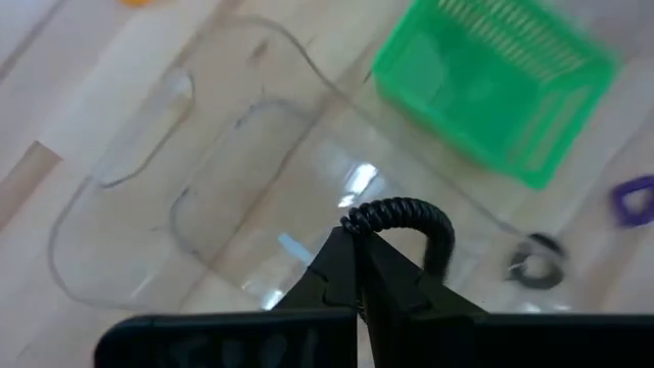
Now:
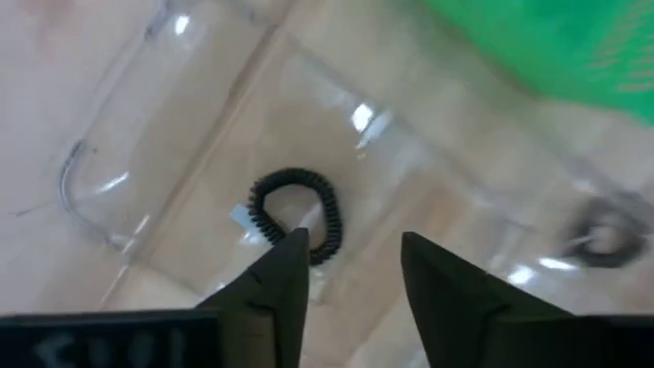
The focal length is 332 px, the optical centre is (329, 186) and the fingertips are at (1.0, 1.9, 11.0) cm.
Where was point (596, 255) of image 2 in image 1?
[530, 280]
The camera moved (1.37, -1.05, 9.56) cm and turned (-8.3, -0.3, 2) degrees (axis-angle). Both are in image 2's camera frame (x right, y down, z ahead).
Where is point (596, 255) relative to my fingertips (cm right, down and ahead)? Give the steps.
Same point in image 1: (530, 280)
Lens distortion: small
With the camera's turn undone = (530, 280) rotated by (8.3, 0.3, -2) degrees = (529, 223)
Parallax in x = 529 - 596 = -67 px
Pixels from centre = 529 - 329 = 200 px
Depth = (focal length * move right - pixels from centre * move ahead) / parallax = (332 * 1.37 - 200 * 9.56) / (-67) = (454.84 - 1912) / (-67) = -1457.16 / (-67) = 21.7 cm
Right of the camera: about 17.6 cm
Down from the camera: about 4.6 cm
Offset = (right, down, depth) - fingertips = (17.6, 4.6, 21.7) - (1.0, 1.9, 11.0) = (16.6, 2.7, 10.7) cm
Between the fingers? no
